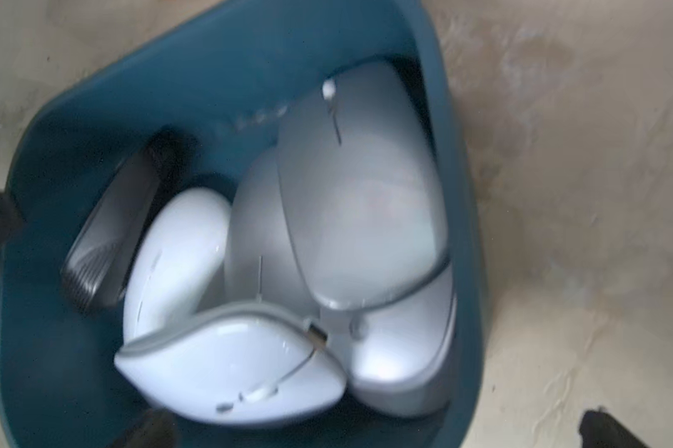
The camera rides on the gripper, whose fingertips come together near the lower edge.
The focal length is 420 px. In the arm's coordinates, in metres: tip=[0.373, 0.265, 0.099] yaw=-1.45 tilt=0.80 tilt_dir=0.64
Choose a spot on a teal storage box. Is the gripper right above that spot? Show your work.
Teal storage box: pixel (214, 79)
Going straight down, the gripper lands at: (475, 379)
Error right in the image ≈ -0.108 m
Error up in the image ≈ 0.123 m
Image right, in the arm's axes = (cos(yaw), sin(yaw)) = (cos(-1.45), sin(-1.45)) = (0.121, -0.993)
Image up, in the arm's axes = (-sin(yaw), cos(yaw)) = (0.993, 0.121)
Move = error right × image right + error up × image up = -0.108 × (0.121, -0.993) + 0.123 × (0.993, 0.121) = (0.109, 0.122) m
Goal = tip + move = (0.373, 0.265) + (0.109, 0.122) = (0.482, 0.387) m
Distance to move = √(0.109² + 0.122²) = 0.164 m
Lined up (within 0.02 m)? 0.164 ≥ 0.02, so no
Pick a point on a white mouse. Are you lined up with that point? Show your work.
White mouse: pixel (180, 256)
Going straight down, the gripper lands at: (475, 379)
Error right in the image ≈ -0.131 m
Error up in the image ≈ 0.046 m
Image right, in the arm's axes = (cos(yaw), sin(yaw)) = (cos(-1.45), sin(-1.45)) = (0.121, -0.993)
Image up, in the arm's axes = (-sin(yaw), cos(yaw)) = (0.993, 0.121)
Move = error right × image right + error up × image up = -0.131 × (0.121, -0.993) + 0.046 × (0.993, 0.121) = (0.030, 0.136) m
Goal = tip + move = (0.373, 0.265) + (0.030, 0.136) = (0.403, 0.401) m
Distance to move = √(0.030² + 0.136²) = 0.139 m
Lined up (within 0.02 m)? 0.139 ≥ 0.02, so no
